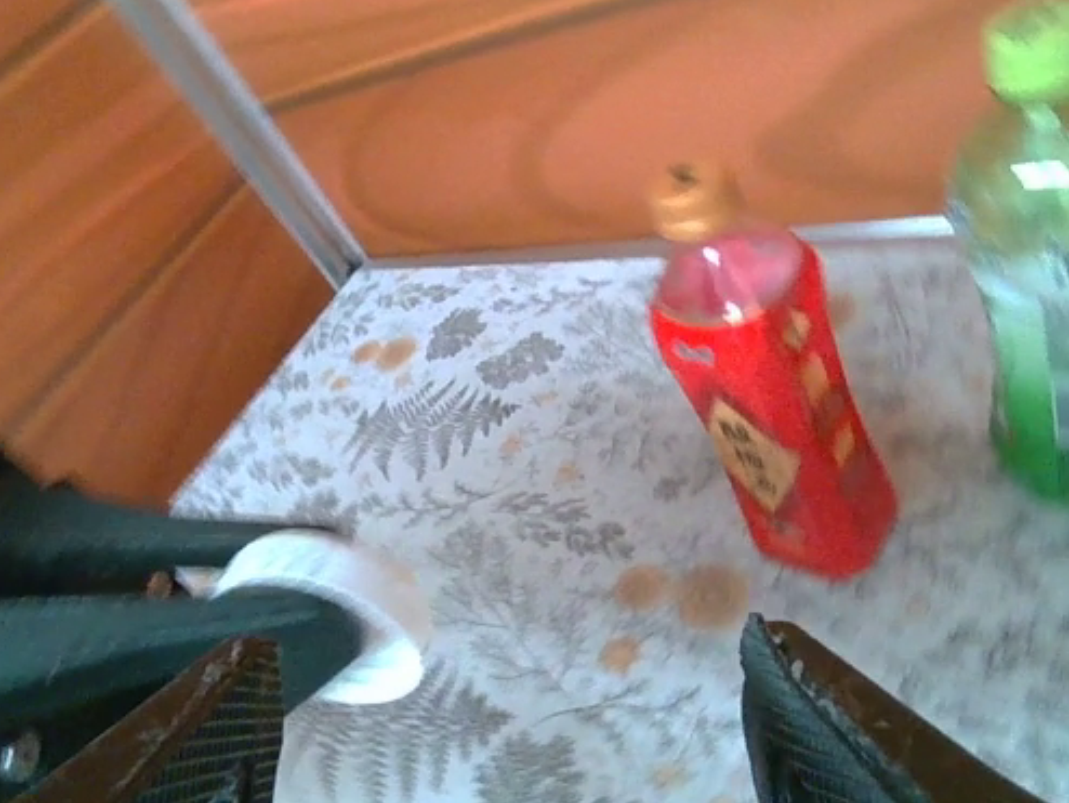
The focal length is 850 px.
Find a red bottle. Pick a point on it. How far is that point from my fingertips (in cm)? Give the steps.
Where the fingertips would meet: pixel (510, 669), depth ≈ 9.6 cm
Red bottle: pixel (741, 323), depth ≈ 30.2 cm
Forward = object depth − fingertip depth = 30.2 − 9.6 = 20.6 cm
Right of the fingertips ≈ 8.7 cm
Down from the fingertips ≈ -5.5 cm
Distance = √(forward² + right² + down²) = √(20.6² + 8.7² + (-5.5)²) = 23.0 cm
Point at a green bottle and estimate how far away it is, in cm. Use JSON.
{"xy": [1063, 195], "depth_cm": 27.4}
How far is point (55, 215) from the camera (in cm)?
72.5
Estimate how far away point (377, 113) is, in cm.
75.8
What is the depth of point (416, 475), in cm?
61.2
